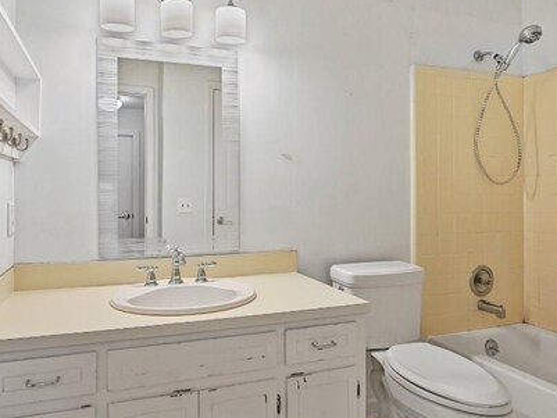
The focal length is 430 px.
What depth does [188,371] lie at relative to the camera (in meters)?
1.29

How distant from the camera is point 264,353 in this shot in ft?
4.57

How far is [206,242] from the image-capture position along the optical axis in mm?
1872

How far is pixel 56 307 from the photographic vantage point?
1.37 m

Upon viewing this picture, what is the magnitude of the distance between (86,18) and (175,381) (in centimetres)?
140

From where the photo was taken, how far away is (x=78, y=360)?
117 centimetres

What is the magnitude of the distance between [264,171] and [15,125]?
3.42 feet

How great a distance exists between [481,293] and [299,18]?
68.7 inches

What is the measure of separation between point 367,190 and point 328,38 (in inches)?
30.3

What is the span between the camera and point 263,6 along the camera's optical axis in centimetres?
195

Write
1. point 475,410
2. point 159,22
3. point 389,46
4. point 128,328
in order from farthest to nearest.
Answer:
point 389,46, point 159,22, point 475,410, point 128,328

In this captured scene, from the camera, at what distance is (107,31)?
5.50ft

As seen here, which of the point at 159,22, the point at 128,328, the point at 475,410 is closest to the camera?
the point at 128,328

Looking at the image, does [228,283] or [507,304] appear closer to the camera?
[228,283]

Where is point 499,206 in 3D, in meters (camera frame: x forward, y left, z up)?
(2.53, -1.22, 0.02)

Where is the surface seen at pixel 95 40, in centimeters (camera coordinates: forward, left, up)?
(167, 74, 68)

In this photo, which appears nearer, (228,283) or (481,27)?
(228,283)

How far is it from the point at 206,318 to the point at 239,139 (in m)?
0.89

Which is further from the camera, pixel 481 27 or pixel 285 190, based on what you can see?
pixel 481 27

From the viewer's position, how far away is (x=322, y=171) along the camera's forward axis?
2.11 m

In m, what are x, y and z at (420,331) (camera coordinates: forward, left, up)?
(2.19, -0.68, -0.59)

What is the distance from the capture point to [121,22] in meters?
1.61

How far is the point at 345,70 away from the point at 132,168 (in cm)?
113
